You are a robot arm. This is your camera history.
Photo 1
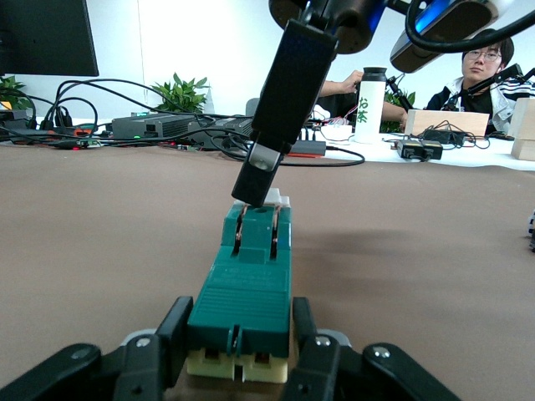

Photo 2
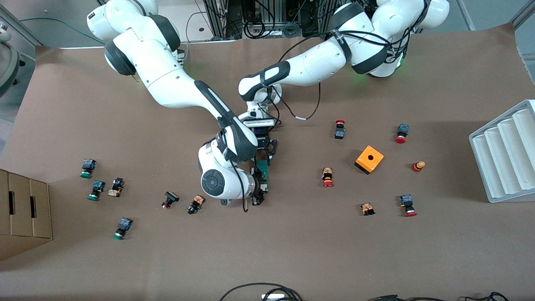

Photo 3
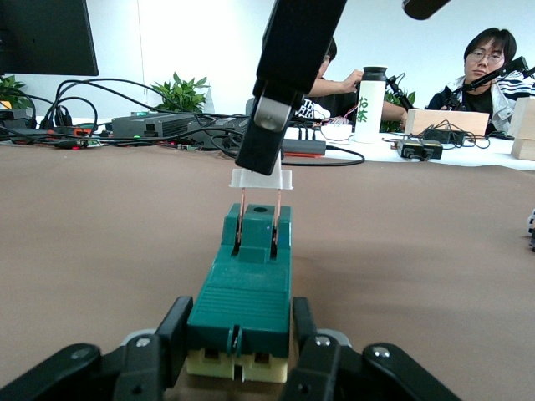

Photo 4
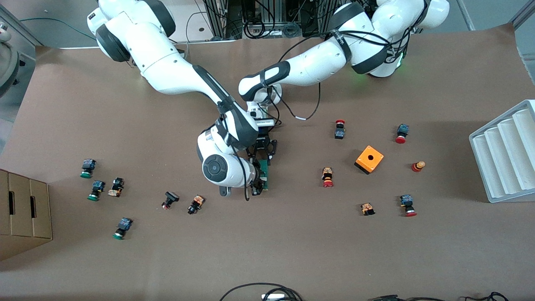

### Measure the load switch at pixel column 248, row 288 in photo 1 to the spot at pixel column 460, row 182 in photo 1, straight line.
0.475 m

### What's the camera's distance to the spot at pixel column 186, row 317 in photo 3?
0.145 m

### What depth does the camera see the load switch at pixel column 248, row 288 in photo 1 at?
0.157 m

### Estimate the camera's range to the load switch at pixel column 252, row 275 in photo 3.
0.167 m

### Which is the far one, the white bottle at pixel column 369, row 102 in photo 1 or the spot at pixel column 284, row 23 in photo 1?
The white bottle at pixel column 369, row 102 in photo 1

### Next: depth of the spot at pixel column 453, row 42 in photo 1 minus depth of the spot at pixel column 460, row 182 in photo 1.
-0.321 m

